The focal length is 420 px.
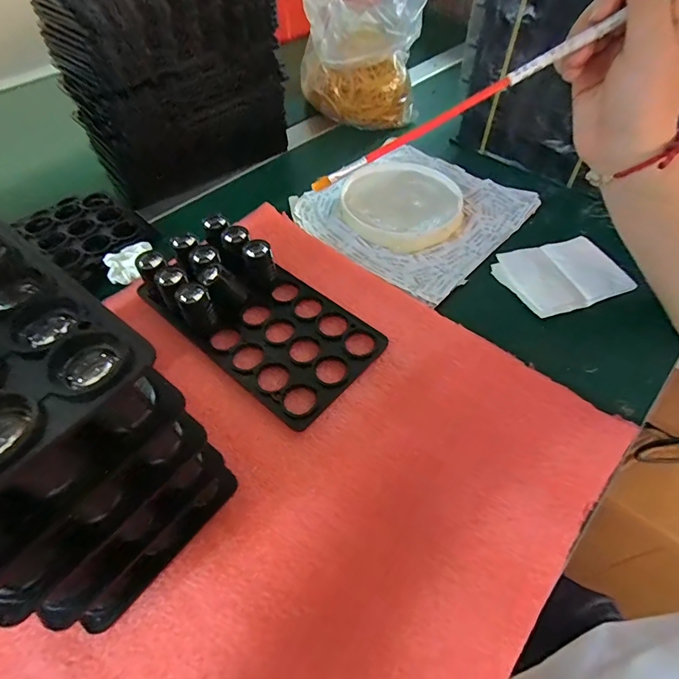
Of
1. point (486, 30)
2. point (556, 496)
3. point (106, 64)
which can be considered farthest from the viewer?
point (486, 30)

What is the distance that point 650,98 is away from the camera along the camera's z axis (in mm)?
255

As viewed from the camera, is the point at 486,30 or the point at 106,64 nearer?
the point at 106,64

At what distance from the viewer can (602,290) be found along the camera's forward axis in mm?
354

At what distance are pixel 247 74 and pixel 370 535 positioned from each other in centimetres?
43.7

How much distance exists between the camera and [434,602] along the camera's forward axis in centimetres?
21.9

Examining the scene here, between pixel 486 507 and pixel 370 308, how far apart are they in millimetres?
167

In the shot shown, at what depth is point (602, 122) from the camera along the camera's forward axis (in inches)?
10.85

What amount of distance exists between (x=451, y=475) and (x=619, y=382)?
15.3cm

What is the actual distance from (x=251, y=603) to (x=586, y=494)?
201 mm

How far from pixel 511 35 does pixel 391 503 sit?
43.7cm

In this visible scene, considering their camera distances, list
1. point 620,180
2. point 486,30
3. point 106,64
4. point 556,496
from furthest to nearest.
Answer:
point 486,30 → point 106,64 → point 620,180 → point 556,496

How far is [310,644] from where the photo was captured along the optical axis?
210mm

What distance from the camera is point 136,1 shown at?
1.090 feet

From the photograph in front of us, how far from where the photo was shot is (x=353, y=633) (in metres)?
0.213

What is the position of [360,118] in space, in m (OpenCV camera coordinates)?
(0.026, -0.275, 0.518)

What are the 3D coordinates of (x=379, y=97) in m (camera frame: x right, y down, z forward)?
(0.047, -0.289, 0.497)

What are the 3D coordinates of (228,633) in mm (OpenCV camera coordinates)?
(-57, 150, 213)

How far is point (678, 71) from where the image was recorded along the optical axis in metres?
0.242

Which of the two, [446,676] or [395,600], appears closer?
[446,676]

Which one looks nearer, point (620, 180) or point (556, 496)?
point (556, 496)

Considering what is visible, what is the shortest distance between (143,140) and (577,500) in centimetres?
45.4

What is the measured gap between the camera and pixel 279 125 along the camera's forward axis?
477mm
